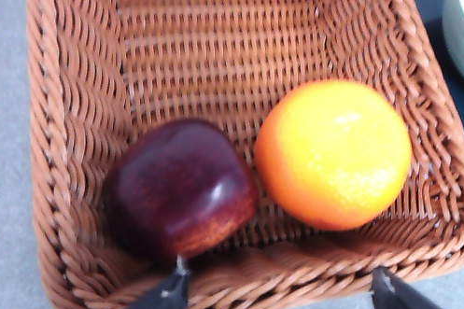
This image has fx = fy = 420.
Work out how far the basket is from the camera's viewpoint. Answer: 9.9in
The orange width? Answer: 2.8in
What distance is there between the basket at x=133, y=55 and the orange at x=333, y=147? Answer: 5.5in
